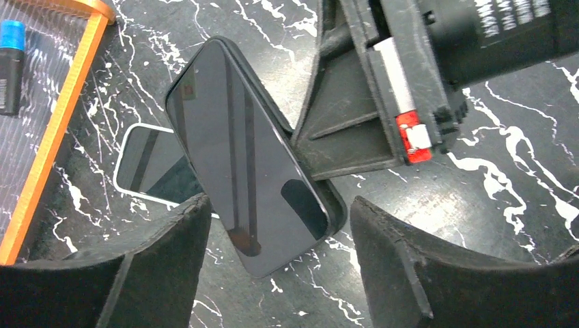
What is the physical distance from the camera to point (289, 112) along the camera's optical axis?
0.996ft

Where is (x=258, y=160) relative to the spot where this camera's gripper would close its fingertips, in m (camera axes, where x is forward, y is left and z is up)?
(0.027, 0.013, 0.021)

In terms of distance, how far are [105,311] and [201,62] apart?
171 mm

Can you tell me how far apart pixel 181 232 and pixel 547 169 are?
0.315 meters

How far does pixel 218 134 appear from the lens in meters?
0.193

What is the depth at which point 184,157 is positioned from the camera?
12.02 inches

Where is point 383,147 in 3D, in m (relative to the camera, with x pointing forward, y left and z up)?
(0.134, -0.045, 0.009)

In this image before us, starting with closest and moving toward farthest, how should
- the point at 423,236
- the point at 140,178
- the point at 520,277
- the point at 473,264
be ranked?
1. the point at 520,277
2. the point at 473,264
3. the point at 423,236
4. the point at 140,178

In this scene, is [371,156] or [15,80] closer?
[371,156]

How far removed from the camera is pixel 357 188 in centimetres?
28.4

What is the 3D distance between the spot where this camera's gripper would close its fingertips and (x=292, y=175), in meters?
0.024

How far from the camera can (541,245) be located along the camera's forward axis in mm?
255

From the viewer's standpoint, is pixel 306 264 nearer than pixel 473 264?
No

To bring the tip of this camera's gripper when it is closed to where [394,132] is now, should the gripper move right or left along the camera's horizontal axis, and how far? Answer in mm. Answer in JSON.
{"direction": "right", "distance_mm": 46}

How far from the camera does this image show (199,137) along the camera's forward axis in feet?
0.666

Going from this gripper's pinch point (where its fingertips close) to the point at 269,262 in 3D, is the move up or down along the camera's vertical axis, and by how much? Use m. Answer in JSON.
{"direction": "down", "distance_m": 0.039}

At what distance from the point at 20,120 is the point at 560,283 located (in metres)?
0.461

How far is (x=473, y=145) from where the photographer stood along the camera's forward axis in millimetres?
273

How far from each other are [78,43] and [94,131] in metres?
0.107

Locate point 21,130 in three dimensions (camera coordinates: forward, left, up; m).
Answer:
(0.336, 0.303, 0.042)

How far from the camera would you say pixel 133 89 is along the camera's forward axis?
0.334 m

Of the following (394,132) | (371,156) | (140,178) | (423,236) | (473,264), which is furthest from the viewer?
(140,178)

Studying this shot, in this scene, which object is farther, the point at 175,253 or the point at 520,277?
the point at 175,253

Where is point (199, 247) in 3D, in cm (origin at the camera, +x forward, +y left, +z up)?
(12.9, 3.7, -3.5)

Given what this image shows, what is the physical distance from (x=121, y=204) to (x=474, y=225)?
0.353m

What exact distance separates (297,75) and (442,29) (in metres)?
0.212

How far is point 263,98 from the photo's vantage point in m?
0.174
